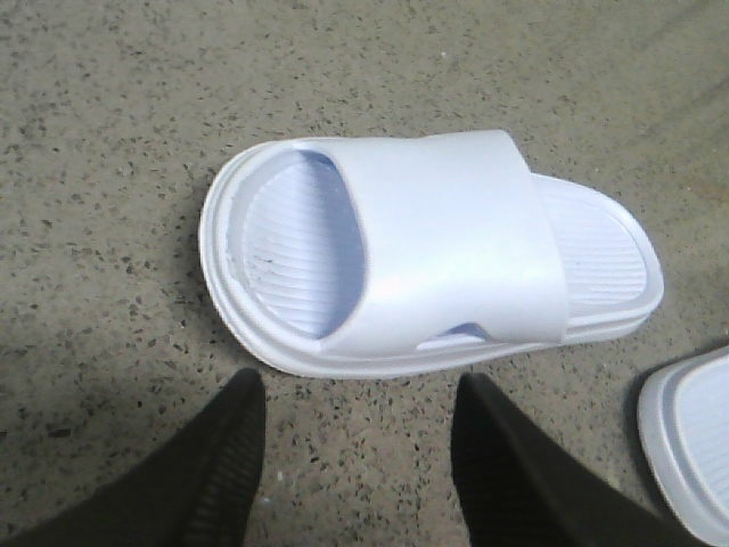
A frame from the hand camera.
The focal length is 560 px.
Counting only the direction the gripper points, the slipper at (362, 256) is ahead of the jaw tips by 3 in.
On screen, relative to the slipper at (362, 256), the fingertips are lower.
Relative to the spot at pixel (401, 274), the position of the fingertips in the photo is lower.
